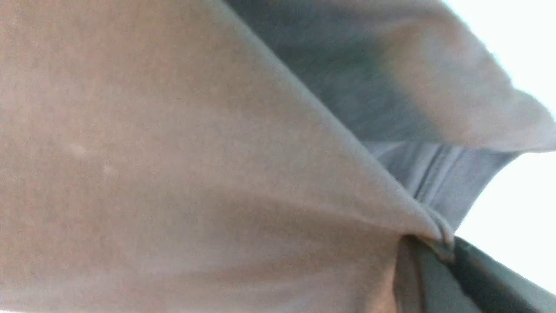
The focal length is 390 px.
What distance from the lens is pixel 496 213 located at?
0.16 m

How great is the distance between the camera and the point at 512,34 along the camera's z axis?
0.430 feet

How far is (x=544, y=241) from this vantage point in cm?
17.2

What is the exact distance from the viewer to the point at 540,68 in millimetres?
137
